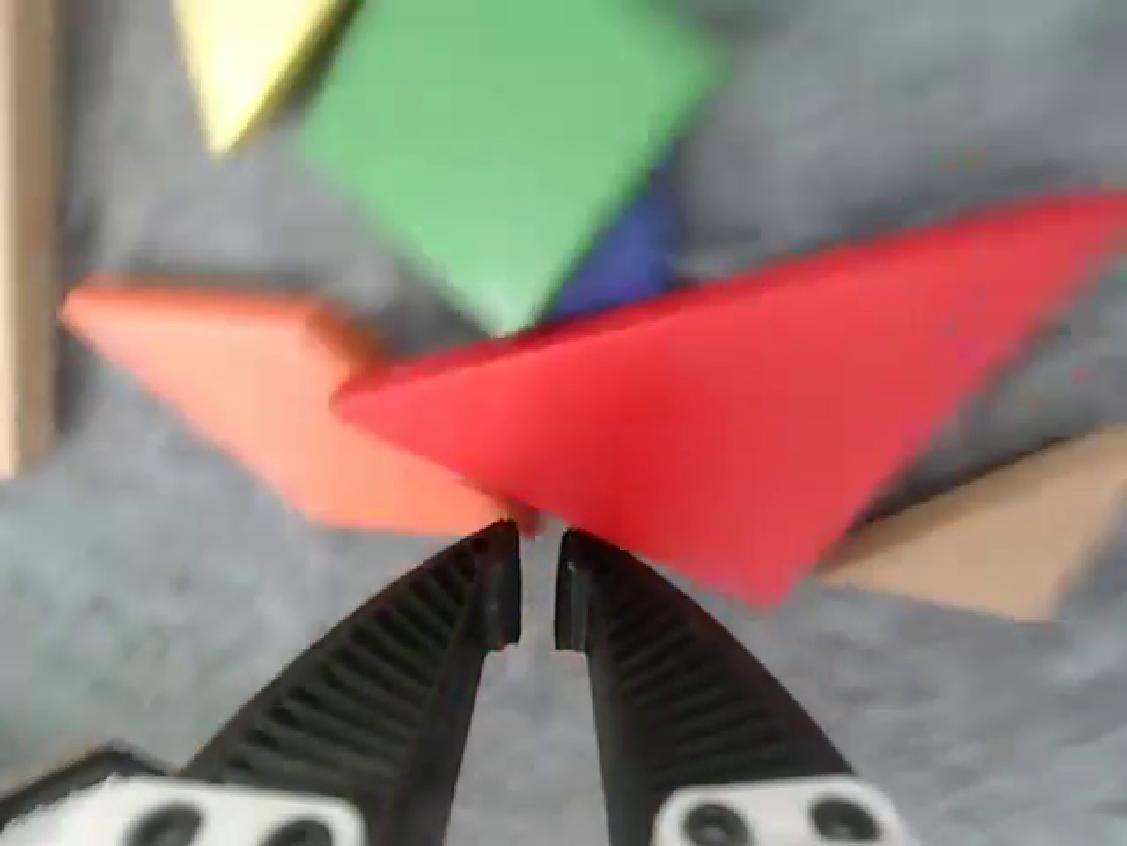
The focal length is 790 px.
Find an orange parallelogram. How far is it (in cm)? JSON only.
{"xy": [265, 404], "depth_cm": 11.5}
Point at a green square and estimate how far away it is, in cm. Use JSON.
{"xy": [504, 148], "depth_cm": 9.4}
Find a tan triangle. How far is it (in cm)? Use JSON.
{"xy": [988, 536], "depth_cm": 11.7}
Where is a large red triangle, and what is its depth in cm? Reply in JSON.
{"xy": [759, 415], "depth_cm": 10.2}
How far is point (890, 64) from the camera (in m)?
0.091
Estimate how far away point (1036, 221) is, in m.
0.086
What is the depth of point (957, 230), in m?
0.091
